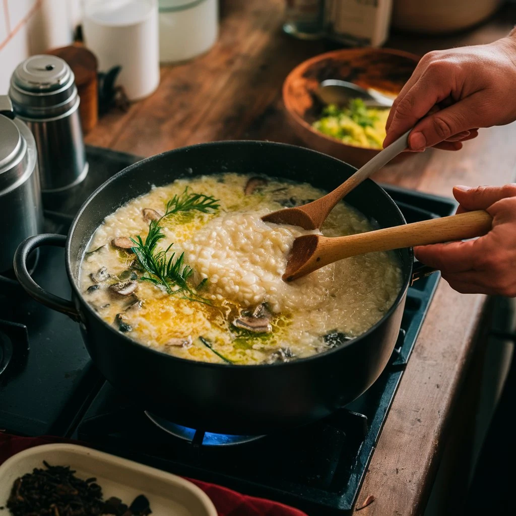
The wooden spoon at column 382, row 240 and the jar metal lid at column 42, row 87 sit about 40 cm from each other.
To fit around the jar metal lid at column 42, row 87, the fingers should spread 7 cm.
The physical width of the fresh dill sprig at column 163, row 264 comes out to 4 cm.
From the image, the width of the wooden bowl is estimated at 17 cm.
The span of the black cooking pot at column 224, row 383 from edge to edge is 29 cm.
